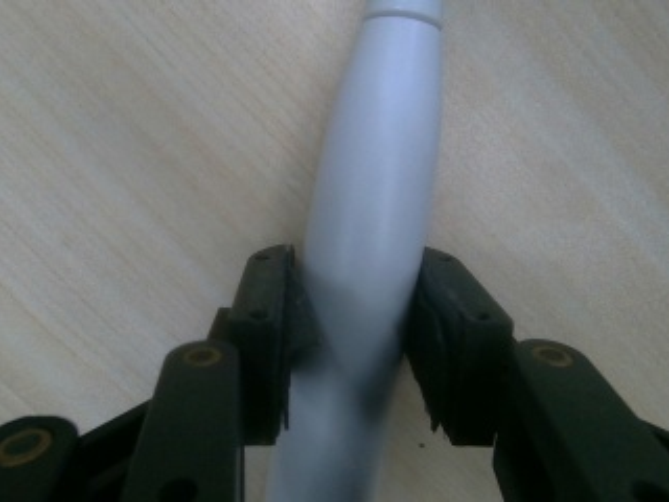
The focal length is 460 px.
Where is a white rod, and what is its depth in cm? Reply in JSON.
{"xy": [371, 206], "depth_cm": 8.3}
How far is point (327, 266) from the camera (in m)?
0.09
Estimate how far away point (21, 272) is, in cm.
11.8
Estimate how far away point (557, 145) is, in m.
0.11
